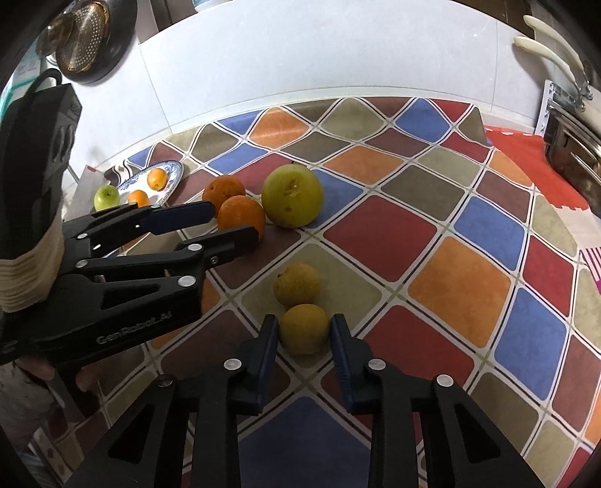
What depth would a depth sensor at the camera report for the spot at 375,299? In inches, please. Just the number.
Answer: 5.4
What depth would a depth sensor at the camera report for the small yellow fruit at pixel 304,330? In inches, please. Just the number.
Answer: 4.4
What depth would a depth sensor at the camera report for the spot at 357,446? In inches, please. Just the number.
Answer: 3.4
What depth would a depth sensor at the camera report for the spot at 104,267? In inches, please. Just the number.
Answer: 3.0
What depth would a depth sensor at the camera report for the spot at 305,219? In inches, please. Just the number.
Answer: 6.6
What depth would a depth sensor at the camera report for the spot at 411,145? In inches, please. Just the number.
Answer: 9.8
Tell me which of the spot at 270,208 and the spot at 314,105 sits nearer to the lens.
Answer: spot at 270,208
